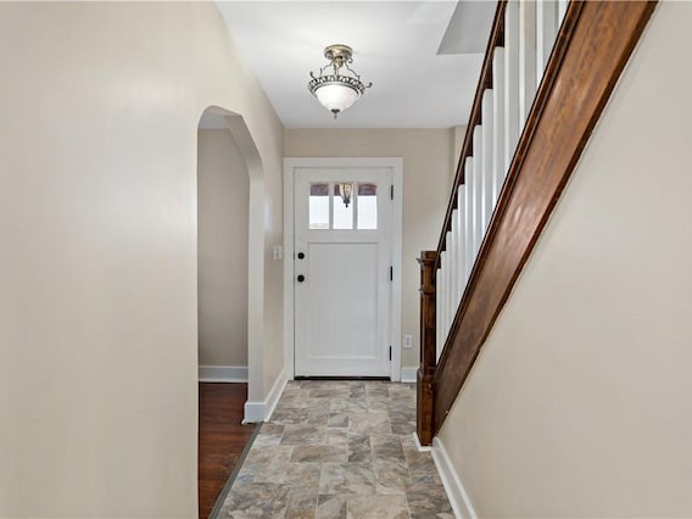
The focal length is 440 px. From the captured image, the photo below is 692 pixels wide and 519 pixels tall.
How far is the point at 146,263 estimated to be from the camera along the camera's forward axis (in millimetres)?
1213

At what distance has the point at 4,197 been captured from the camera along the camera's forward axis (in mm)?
698

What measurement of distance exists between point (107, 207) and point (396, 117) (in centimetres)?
278

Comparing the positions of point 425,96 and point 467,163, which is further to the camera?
point 425,96

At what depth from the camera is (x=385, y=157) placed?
375cm

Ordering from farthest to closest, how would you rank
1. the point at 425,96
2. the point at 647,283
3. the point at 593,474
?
the point at 425,96, the point at 593,474, the point at 647,283

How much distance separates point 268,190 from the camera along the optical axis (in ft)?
10.1

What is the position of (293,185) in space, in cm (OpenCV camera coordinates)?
(-45, -63, 373)

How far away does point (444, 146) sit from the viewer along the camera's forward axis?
12.3 ft

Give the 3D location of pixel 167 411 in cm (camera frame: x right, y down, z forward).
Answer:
(-57, 49, 139)

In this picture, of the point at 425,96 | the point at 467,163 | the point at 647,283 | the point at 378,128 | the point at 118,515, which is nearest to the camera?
the point at 647,283

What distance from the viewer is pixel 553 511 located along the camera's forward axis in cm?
108

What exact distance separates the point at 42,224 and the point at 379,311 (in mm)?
3193

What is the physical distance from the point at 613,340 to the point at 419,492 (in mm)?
1568

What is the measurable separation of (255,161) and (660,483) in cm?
257

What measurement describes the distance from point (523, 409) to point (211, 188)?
124 inches

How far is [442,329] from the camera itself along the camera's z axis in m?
2.29

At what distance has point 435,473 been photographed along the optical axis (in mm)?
2241

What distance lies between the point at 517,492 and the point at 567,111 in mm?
1067

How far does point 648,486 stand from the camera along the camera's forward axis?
74 cm

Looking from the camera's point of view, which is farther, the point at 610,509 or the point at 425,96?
the point at 425,96

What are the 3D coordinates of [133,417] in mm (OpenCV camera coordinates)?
(-566, 420, 1159)

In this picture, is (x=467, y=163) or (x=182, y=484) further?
(x=467, y=163)
